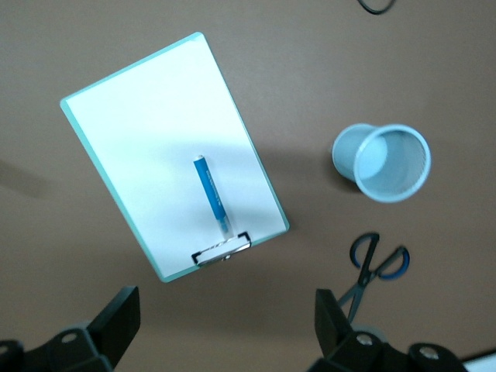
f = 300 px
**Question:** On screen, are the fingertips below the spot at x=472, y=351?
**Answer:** Nope.

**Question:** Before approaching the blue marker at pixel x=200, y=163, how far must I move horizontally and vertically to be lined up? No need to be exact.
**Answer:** Go 6 cm to the left and 6 cm up.

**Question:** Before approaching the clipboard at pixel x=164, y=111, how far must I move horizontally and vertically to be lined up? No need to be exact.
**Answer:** Shift it 11 cm to the left and 14 cm up.

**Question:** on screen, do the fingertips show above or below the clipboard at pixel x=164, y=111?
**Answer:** The fingertips appear below the clipboard at pixel x=164, y=111 in the photo.

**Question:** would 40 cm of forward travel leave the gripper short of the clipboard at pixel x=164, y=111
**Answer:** Nope

